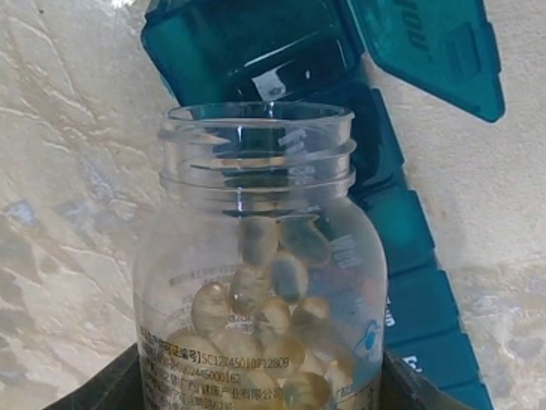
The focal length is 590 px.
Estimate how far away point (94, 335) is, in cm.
21.1
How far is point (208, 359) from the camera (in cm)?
10.1
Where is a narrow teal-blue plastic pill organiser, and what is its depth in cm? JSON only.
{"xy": [280, 20], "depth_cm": 11.6}
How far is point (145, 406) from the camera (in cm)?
11.9
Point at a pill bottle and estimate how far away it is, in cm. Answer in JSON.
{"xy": [261, 273], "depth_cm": 9.9}
